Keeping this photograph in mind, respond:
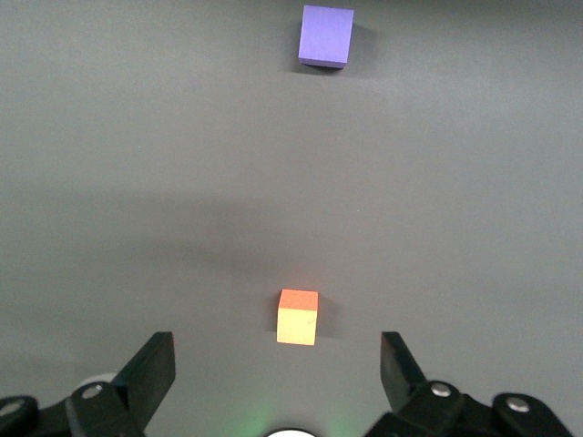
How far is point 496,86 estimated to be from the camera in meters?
0.48

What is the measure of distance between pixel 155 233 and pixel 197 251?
75mm

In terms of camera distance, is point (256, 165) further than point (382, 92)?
Yes

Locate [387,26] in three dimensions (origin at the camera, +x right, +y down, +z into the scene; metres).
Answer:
(0.127, -0.262, 0.474)

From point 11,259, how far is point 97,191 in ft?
0.72

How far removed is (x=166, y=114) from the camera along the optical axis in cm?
52.8

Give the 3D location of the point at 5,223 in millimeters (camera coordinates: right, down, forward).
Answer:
(-495, 6, 599)

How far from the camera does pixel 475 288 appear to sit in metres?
0.57

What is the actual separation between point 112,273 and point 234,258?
22.2 centimetres

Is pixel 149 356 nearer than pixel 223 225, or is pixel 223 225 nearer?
pixel 149 356

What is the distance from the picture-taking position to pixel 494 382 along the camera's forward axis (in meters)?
0.62

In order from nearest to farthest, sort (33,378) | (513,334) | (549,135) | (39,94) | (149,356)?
(149,356)
(549,135)
(39,94)
(513,334)
(33,378)

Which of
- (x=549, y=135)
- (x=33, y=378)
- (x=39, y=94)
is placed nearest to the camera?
(x=549, y=135)

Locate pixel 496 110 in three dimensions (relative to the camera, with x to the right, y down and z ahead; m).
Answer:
(0.285, -0.154, 0.494)

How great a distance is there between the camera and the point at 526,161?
1.673ft

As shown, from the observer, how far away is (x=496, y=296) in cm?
57.2

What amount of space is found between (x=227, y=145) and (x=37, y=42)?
1.024 feet

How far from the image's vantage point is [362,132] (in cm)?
51.6

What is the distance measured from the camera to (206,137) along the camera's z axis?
534mm

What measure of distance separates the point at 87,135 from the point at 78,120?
2.5 centimetres

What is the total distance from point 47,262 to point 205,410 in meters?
0.40

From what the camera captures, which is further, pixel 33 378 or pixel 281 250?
pixel 33 378

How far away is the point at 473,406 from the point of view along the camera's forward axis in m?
0.10
